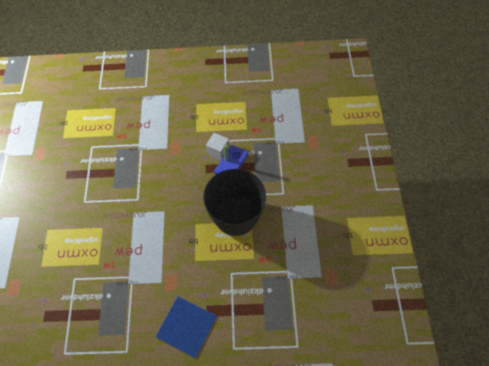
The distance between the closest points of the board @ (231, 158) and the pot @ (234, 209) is 3.6 cm.
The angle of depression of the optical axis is 62 deg.
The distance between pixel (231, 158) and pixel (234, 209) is 12.6 cm.
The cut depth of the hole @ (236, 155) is 0.8 cm.
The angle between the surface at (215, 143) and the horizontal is 1 deg.
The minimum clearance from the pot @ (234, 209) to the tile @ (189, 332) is 16.3 cm.
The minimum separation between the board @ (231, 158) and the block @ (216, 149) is 0.6 cm.
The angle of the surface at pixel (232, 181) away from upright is 9 deg.
